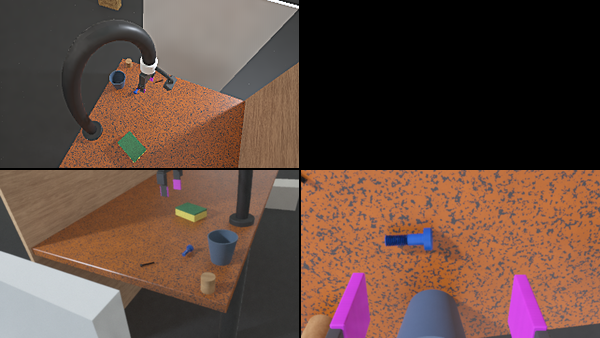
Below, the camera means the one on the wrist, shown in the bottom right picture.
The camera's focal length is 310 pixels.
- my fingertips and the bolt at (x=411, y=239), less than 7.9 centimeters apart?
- no
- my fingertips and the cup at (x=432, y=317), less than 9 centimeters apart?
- no
